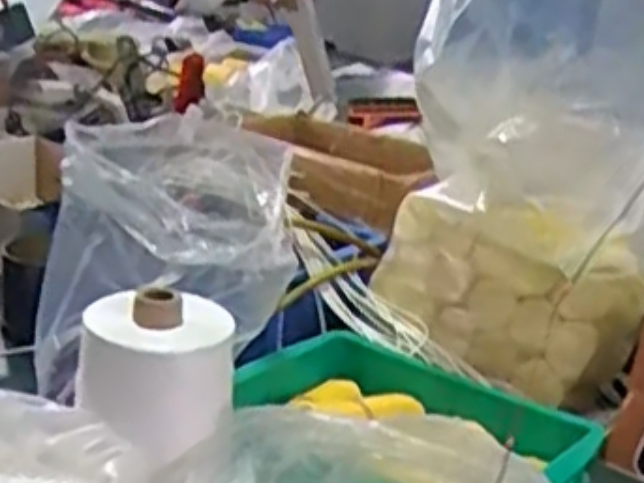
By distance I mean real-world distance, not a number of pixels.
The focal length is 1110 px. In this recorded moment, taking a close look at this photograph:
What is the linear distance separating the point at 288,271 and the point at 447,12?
210 millimetres

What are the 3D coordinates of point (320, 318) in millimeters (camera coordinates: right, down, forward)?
(-2, 66, 957)

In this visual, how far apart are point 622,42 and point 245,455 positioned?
401 millimetres

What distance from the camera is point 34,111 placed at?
1513 mm

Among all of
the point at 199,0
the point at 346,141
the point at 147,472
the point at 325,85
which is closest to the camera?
the point at 147,472

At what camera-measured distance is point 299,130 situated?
126.0 centimetres

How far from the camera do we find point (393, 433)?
0.633 metres

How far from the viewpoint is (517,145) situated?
0.807 metres

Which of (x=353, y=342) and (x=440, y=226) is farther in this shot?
(x=440, y=226)

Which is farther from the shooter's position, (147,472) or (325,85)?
(325,85)

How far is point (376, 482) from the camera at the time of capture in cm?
64.7

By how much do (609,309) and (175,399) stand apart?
0.375 meters

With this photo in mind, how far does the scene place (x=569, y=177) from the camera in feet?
2.692

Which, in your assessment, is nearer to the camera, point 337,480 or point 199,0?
point 337,480

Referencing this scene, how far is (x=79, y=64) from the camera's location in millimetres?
1594

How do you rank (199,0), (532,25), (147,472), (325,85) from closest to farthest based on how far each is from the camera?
(147,472) < (532,25) < (325,85) < (199,0)

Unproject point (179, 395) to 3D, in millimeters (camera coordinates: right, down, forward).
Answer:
(-86, 92, 662)

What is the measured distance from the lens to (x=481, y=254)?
939 millimetres

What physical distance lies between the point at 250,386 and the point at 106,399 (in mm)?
163

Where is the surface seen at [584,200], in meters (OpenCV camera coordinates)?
(0.196, -0.031, 0.831)

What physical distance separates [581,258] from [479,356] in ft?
0.397

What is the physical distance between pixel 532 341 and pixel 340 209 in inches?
10.62

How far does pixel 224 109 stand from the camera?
1246mm
